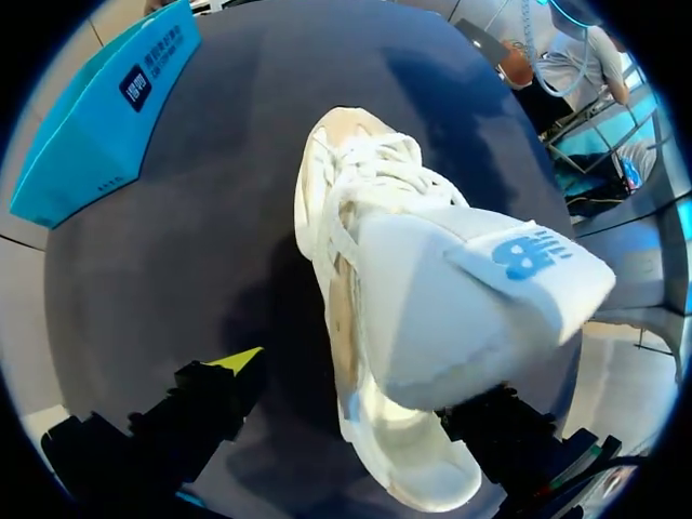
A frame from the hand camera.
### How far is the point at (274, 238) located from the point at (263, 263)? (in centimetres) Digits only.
2.3

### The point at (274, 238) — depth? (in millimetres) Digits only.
185

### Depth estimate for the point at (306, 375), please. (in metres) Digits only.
0.172

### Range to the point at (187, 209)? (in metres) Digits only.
0.178

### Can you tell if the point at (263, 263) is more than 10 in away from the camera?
no

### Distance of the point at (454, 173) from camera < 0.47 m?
yes

